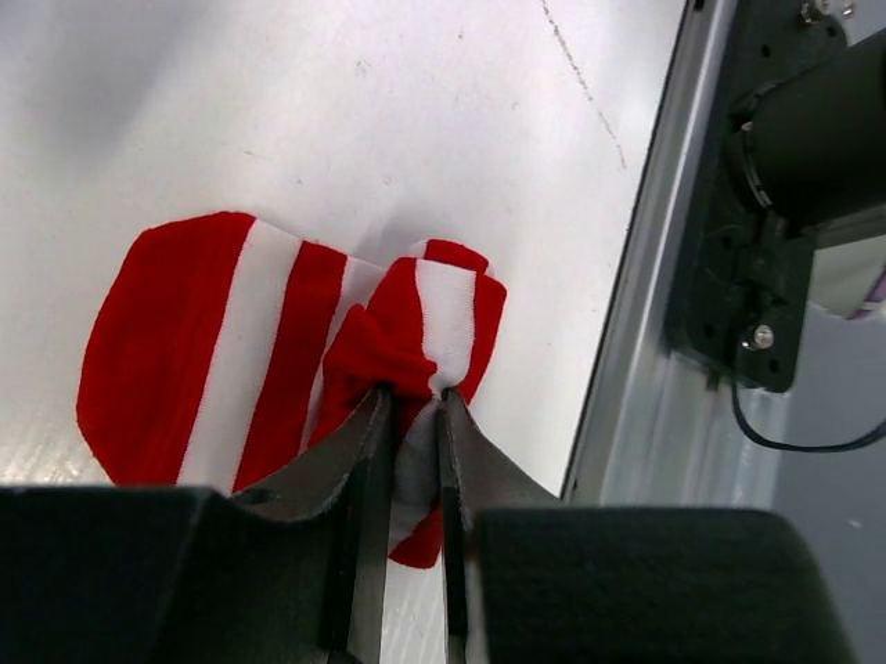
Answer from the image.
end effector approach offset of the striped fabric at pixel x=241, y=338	1.1 cm
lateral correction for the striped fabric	left
